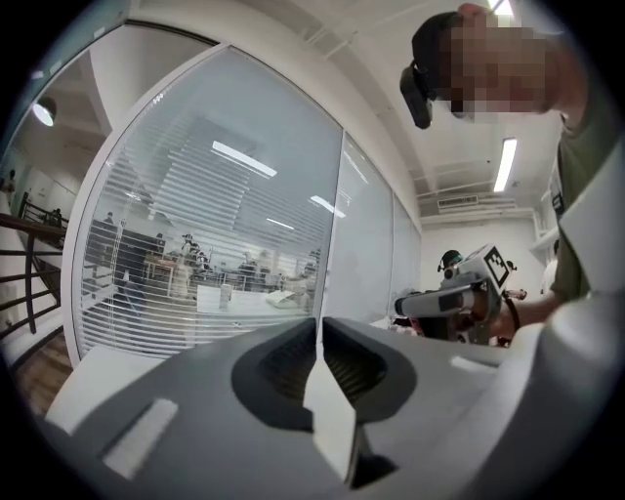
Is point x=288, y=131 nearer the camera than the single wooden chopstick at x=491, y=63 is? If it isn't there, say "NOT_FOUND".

NOT_FOUND

Locate the blinds and estimate the distance from the camera (meters). If it isn't there, say "NOT_FOUND".

x=216, y=226, 0.487 m

